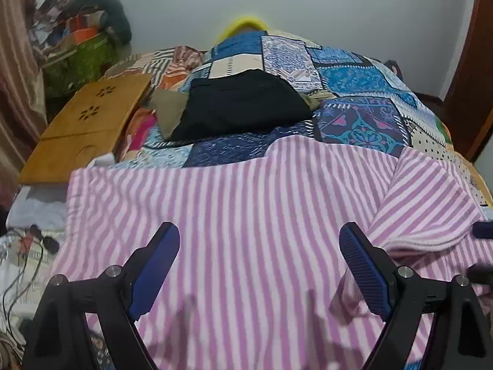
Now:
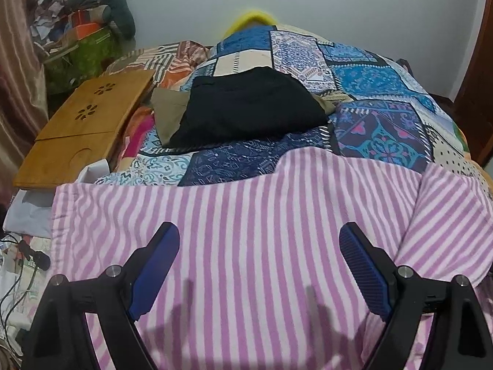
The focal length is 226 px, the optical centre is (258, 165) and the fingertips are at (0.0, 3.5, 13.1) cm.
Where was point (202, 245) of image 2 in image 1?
[203, 216]
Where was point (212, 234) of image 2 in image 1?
[211, 207]
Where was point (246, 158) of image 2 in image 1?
[240, 148]
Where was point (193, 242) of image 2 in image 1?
[195, 213]
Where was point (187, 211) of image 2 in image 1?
[190, 188]
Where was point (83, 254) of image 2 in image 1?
[98, 226]
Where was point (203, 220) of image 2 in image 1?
[203, 195]
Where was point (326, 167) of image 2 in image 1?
[309, 151]
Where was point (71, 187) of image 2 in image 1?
[86, 171]
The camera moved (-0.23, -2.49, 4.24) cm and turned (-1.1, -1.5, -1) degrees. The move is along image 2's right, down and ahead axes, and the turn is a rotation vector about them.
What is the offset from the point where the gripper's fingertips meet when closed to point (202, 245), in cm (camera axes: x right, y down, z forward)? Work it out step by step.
Same point in image 1: (203, 216)
Lens distortion: too large to triangulate
Estimated depth ~ 18.3 cm
Right of the camera ~ -4.8 cm
Down from the camera ~ 7.0 cm
From the fingertips = (right, down, depth) - fingertips = (-4.8, 7.0, 18.3) - (0.0, 3.5, 13.1) = (-4.8, 3.5, 5.2) cm
If I closed now, would that point be between the fingertips? no
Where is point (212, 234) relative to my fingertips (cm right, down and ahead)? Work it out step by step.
Same point in image 1: (211, 207)
Lens distortion: too large to triangulate
Estimated depth ~ 19.2 cm
Right of the camera ~ -4.1 cm
Down from the camera ~ 6.2 cm
From the fingertips = (right, down, depth) - fingertips = (-4.1, 6.2, 19.2) - (0.0, 3.5, 13.1) = (-4.1, 2.7, 6.1) cm
If I closed now, would that point be between the fingertips? no
